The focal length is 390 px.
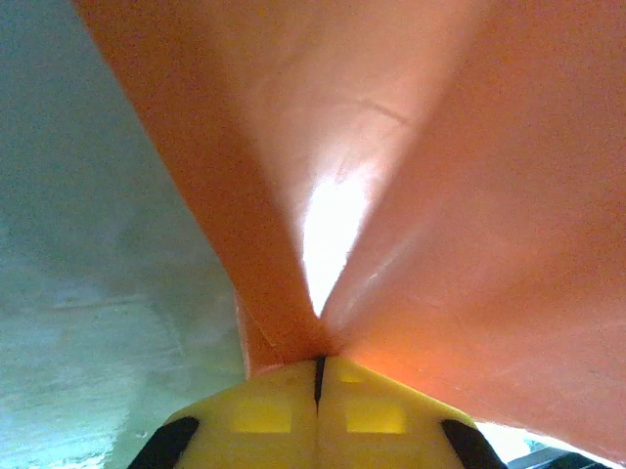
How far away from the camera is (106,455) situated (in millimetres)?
87

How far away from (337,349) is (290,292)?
0.086 feet

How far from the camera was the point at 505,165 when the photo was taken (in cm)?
6.7

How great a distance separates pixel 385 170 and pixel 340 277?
22mm

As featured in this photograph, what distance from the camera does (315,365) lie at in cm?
8.4

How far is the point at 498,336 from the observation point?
0.347 feet

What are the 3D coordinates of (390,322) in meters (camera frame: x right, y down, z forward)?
(0.017, 0.020, 0.086)

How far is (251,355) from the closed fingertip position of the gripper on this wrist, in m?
0.021

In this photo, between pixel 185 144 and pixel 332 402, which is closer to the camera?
pixel 185 144

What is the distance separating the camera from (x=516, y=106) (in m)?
0.061

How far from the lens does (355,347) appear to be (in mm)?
89

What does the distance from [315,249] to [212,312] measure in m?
0.021

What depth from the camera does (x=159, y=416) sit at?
8.4 cm

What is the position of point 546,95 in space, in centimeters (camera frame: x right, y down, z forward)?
(3.7, -2.2, 6.1)

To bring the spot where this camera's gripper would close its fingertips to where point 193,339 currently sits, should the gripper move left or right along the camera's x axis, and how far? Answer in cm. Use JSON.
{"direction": "left", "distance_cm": 2.3}

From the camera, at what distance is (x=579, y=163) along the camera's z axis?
7.3 centimetres

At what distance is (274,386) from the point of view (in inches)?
2.92

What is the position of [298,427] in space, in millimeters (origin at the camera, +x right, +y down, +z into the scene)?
(-2, 31, 61)

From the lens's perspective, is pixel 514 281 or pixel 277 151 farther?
pixel 514 281

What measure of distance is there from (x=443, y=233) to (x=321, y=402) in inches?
1.52

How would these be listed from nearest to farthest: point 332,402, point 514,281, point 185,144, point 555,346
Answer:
point 185,144 → point 332,402 → point 514,281 → point 555,346

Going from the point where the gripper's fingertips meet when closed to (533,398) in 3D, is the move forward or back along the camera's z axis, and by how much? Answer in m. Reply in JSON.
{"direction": "forward", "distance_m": 0.044}

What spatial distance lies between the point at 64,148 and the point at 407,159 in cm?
4.6

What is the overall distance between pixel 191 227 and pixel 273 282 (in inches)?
0.74

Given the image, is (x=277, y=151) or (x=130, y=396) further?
(x=130, y=396)

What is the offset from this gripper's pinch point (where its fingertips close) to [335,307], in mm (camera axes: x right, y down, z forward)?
(3, -15, -19)

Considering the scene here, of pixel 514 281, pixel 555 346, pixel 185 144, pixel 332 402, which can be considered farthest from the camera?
pixel 555 346
